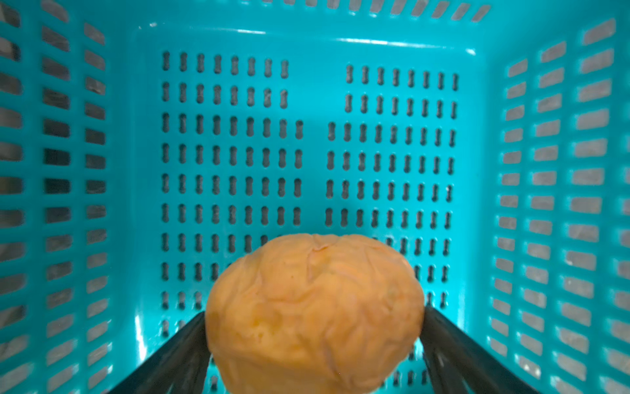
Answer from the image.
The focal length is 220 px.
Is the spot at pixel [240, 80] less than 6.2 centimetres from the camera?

No.

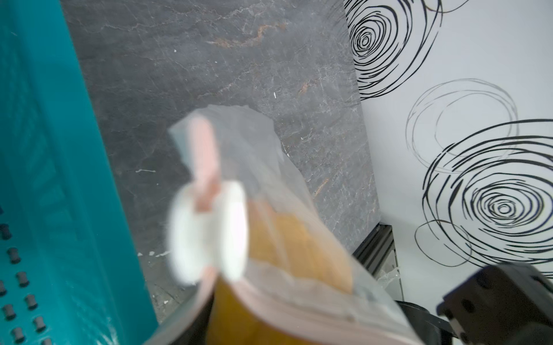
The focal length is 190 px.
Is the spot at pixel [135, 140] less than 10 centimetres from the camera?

No.

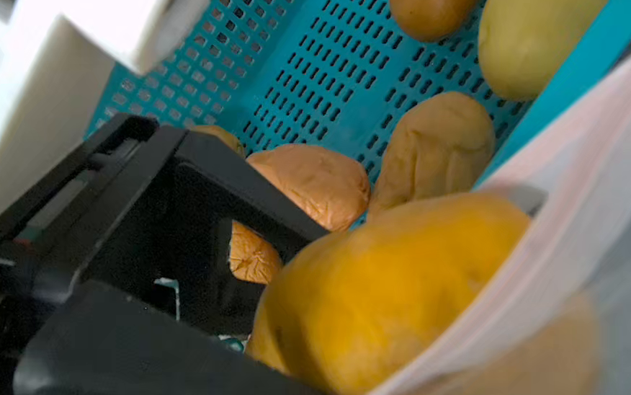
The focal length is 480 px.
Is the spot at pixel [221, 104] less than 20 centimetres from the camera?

No.

